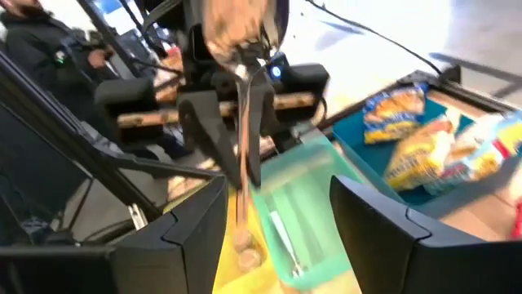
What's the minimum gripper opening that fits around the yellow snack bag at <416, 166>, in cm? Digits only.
11.8
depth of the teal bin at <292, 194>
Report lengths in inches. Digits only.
22.1
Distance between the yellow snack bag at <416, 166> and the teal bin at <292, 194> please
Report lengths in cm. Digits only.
24.6
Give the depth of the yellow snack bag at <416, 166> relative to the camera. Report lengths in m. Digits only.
0.390
